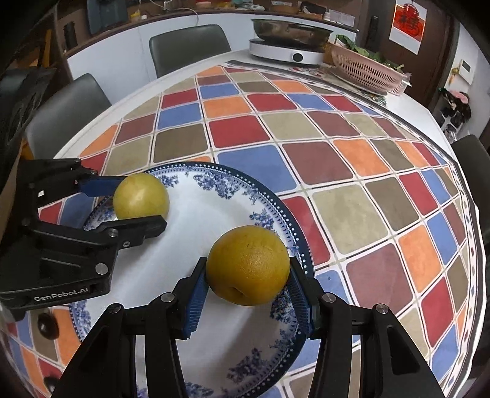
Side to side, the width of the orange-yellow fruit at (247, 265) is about 4.6 centimeters.
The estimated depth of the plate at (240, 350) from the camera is 10.2 centimeters.
